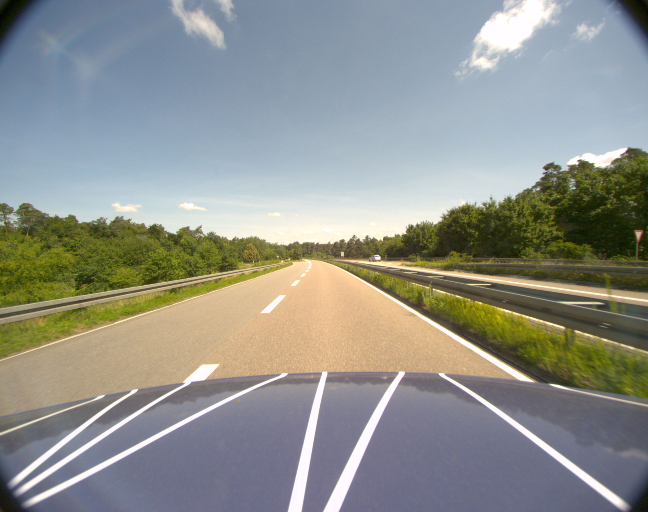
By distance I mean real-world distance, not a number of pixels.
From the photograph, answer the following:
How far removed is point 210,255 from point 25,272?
984 inches

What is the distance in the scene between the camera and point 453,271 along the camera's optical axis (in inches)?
672

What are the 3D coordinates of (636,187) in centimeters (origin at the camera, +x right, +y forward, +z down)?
(2974, 2174, -679)

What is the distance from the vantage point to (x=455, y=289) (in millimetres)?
6344

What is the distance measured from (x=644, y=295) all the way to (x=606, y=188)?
26407 millimetres

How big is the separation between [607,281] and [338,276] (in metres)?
13.4

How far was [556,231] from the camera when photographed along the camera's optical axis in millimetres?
24525

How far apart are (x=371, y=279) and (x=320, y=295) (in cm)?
435

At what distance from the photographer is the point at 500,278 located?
1254cm

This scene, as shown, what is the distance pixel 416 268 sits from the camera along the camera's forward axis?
22.1m

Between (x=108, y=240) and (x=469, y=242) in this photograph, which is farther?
(x=108, y=240)

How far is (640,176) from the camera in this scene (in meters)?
21.7

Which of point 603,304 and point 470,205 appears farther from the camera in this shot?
point 470,205

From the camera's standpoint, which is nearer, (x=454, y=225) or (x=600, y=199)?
(x=600, y=199)

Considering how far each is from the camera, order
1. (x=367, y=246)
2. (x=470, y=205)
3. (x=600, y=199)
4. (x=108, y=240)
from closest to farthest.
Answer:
(x=600, y=199) < (x=470, y=205) < (x=108, y=240) < (x=367, y=246)

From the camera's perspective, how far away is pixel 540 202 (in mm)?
28365

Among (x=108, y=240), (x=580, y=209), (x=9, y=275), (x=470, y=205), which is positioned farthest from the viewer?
(x=108, y=240)

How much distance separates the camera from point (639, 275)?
7381 millimetres

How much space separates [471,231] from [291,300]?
31.8 meters

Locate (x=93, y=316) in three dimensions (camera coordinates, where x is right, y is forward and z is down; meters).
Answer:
(-6.27, 6.16, 1.56)

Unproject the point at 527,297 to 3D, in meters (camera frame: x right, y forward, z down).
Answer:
(6.84, 7.69, 1.31)

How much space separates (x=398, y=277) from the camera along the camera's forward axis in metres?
9.30

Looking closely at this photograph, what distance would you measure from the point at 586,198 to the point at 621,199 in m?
2.34
